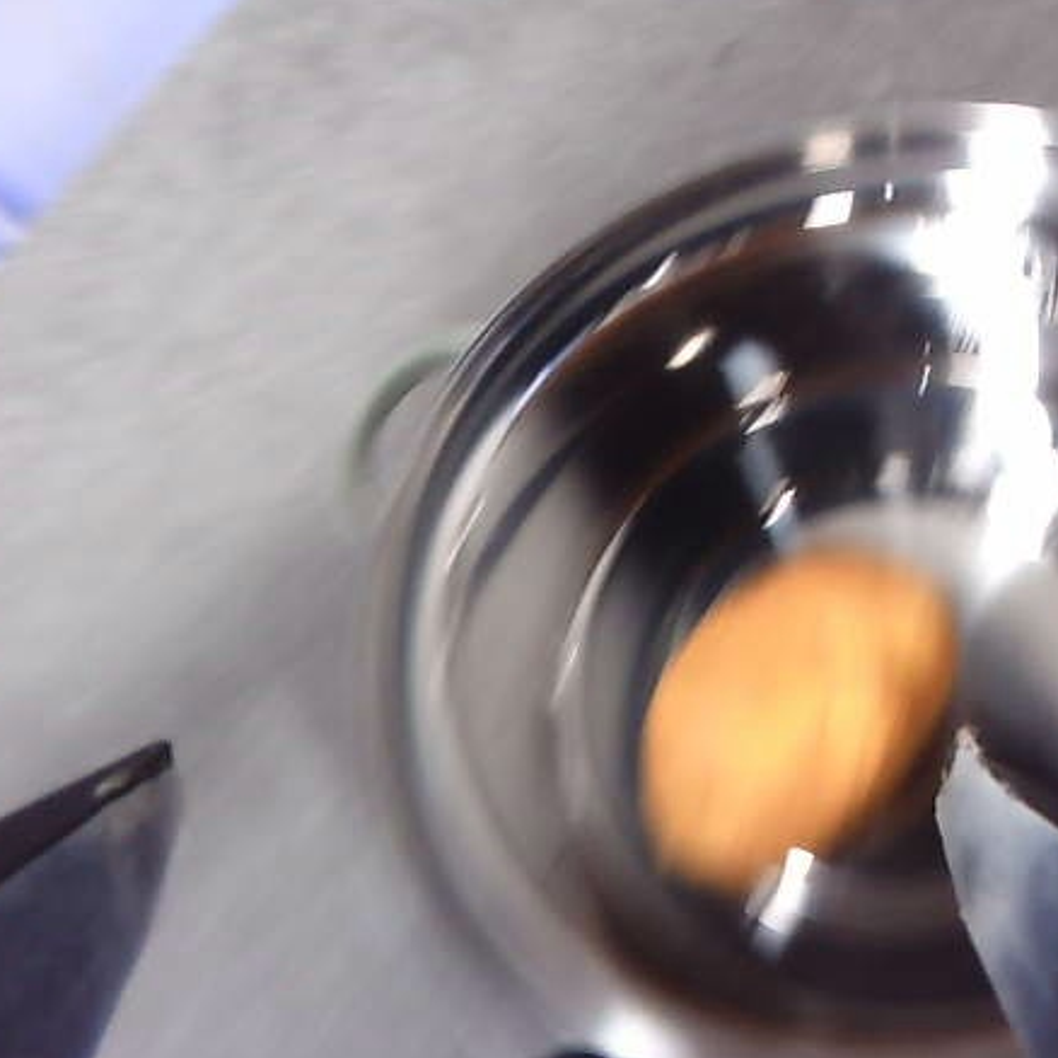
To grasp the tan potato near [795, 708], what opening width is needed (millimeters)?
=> 62 mm
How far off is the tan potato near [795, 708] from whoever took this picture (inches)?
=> 10.2 in
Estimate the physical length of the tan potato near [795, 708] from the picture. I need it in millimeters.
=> 95 mm
